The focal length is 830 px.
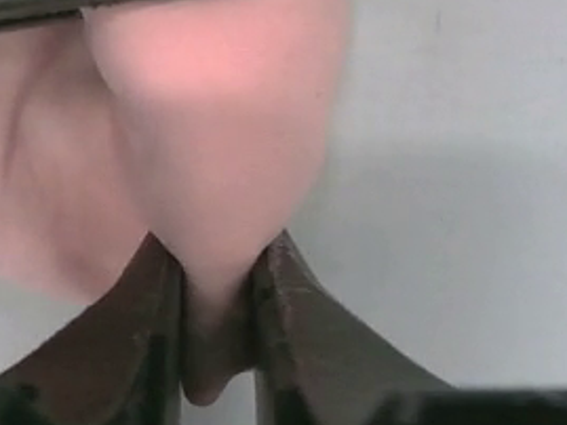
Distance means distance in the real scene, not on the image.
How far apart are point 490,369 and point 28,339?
0.09m

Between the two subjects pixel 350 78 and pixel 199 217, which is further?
pixel 350 78

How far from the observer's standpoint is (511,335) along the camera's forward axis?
0.15 meters

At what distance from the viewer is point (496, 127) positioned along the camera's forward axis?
0.14 metres

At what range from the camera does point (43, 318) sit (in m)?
0.17

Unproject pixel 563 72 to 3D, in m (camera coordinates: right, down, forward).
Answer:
(0.046, -0.024, 0.137)

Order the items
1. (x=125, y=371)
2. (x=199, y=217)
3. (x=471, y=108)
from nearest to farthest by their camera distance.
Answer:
(x=125, y=371), (x=199, y=217), (x=471, y=108)

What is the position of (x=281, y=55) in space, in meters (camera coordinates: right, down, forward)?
(0.000, -0.023, 0.117)

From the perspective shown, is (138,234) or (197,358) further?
(138,234)

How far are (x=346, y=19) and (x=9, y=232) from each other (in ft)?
0.26

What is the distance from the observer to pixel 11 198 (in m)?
0.16

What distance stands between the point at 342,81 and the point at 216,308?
4.8 cm

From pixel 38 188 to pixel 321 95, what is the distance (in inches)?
2.39

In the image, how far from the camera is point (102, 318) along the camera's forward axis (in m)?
0.10

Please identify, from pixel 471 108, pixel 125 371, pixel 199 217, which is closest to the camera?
pixel 125 371

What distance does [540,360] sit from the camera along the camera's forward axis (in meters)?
0.15

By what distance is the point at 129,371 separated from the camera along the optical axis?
0.269ft

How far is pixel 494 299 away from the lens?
0.15 metres

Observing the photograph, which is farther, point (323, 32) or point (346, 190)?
point (346, 190)

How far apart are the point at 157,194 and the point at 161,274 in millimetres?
13

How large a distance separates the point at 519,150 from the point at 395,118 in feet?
0.07

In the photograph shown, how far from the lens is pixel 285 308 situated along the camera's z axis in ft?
0.33

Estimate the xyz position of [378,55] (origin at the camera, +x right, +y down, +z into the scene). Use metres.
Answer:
(0.016, -0.028, 0.143)
